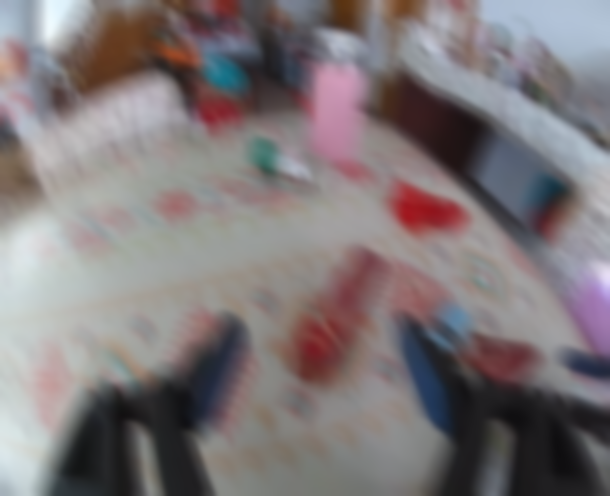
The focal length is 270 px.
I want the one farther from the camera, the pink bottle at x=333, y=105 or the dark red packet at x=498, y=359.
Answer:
The pink bottle.
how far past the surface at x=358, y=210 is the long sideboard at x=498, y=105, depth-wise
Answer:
45.7cm.
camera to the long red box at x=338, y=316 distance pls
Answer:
15.4cm.
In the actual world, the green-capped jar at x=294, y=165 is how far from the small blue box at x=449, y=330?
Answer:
24.5cm.
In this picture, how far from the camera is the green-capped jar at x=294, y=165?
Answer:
31.4cm.
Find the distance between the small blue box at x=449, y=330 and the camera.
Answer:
18.5cm.
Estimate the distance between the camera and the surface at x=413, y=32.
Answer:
107.3cm.
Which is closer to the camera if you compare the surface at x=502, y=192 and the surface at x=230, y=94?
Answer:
The surface at x=502, y=192.
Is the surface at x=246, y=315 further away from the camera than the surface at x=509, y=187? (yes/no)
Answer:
No.
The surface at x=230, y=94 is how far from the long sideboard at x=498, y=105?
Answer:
208.0cm.
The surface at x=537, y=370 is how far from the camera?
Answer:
16.3cm.
